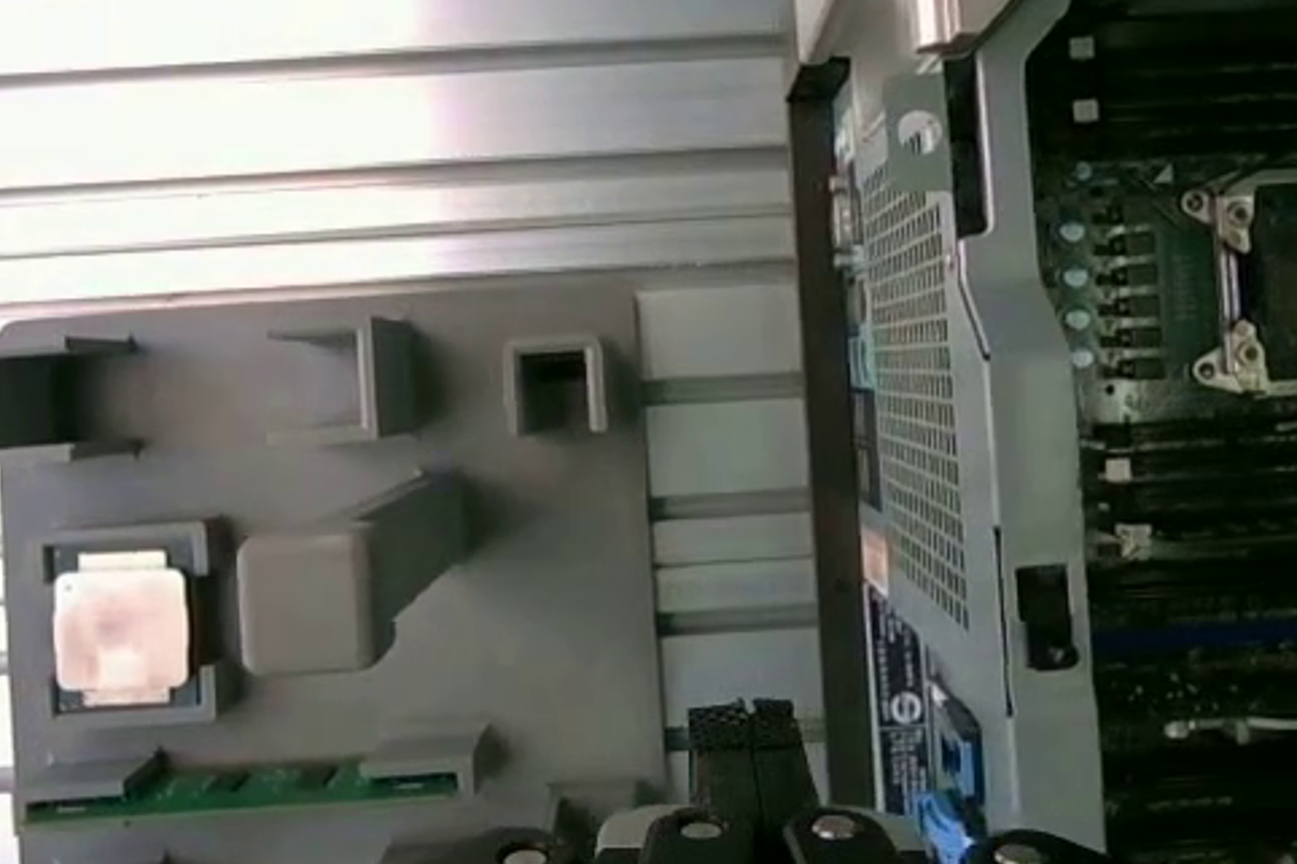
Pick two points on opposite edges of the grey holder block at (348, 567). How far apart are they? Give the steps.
Physical size ≈ 3.1 cm
Opposite edges: (330, 519), (381, 655)
Apparent size = √((381 - 330)² + (655 - 519)²) = 145 px
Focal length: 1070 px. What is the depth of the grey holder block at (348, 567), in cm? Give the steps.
Distance from the camera = focal length × physical size / apparent size = 1070 × 3.1 / 145 = 22.9 cm
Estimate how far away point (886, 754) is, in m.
0.350
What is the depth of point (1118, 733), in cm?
28.8
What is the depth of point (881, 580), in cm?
32.0
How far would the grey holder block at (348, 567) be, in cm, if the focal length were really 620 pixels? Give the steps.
Distance from the camera = focal length × physical size / apparent size = 620 × 3.1 / 145 = 13.3 cm
